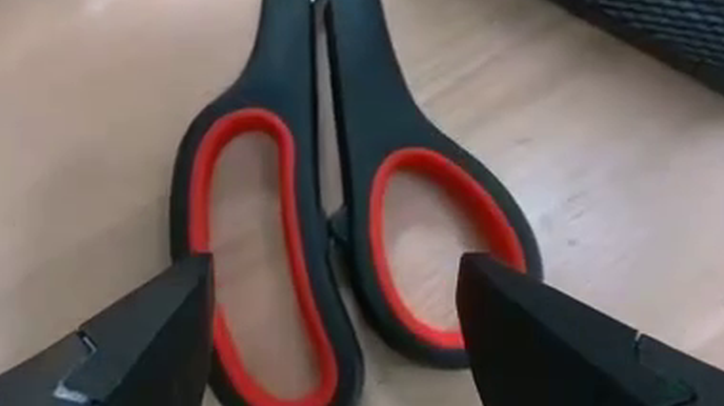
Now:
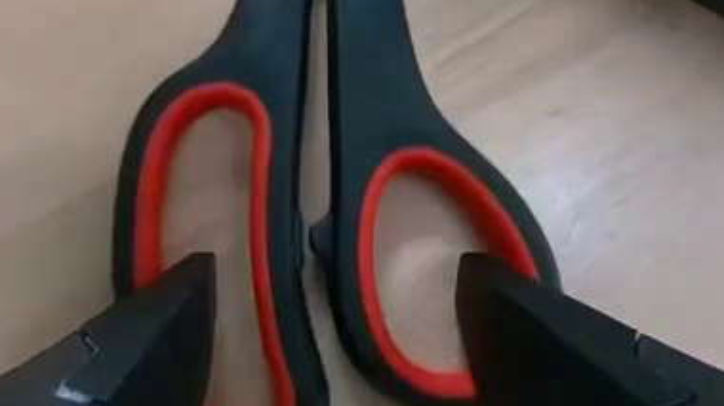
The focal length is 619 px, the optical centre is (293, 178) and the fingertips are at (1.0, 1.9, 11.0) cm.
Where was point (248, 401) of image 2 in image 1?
[295, 367]
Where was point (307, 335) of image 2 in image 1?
[341, 309]
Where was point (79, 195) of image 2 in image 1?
[136, 209]
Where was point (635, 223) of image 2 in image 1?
[594, 231]
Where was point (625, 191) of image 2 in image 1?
[582, 206]
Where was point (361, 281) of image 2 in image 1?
[376, 265]
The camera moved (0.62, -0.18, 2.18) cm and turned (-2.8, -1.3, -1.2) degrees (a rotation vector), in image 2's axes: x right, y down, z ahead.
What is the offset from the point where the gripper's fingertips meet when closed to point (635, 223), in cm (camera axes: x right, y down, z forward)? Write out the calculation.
In image 1: (594, 231)
Lens distortion: small
Without the rotation = (594, 231) rotated by (2.8, 1.3, 1.2) degrees = (610, 208)
Parallax in x = 610 - 635 = -25 px
Pixels from centre = 610 - 293 = 317 px
Depth = (focal length * move right - pixels from centre * move ahead) / parallax = (619 * 0.62 - 317 * 2.18) / (-25) = (383.78 - 691.06) / (-25) = -307.28 / (-25) = 12.3 cm
Right of the camera = (x - centre x) * depth / focal length = (635 - 293) * 12.3 / 619 = 6.8 cm
Down from the camera = (y - centre y) * depth / focal length = (223 - 178) * 12.3 / 619 = 0.9 cm
Offset = (right, down, depth) - fingertips = (6.8, 0.9, 12.3) - (1.0, 1.9, 11.0) = (5.8, -1.0, 1.3) cm
Would closing now pinch that exact spot? no
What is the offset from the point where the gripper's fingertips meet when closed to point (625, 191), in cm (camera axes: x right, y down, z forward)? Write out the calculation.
In image 1: (582, 206)
Lens distortion: small
Without the rotation = (582, 206) rotated by (2.8, 1.3, 1.2) degrees = (599, 182)
Parallax in x = 599 - 625 = -26 px
Pixels from centre = 599 - 293 = 306 px
Depth = (focal length * move right - pixels from centre * move ahead) / parallax = (619 * 0.62 - 306 * 2.18) / (-26) = (383.78 - 667.08) / (-26) = -283.3 / (-26) = 10.9 cm
Right of the camera = (x - centre x) * depth / focal length = (625 - 293) * 10.9 / 619 = 5.8 cm
Down from the camera = (y - centre y) * depth / focal length = (191 - 178) * 10.9 / 619 = 0.2 cm
Offset = (right, down, depth) - fingertips = (5.8, 0.2, 10.9) - (1.0, 1.9, 11.0) = (4.8, -1.7, -0.1) cm
Would closing now pinch that exact spot? maybe
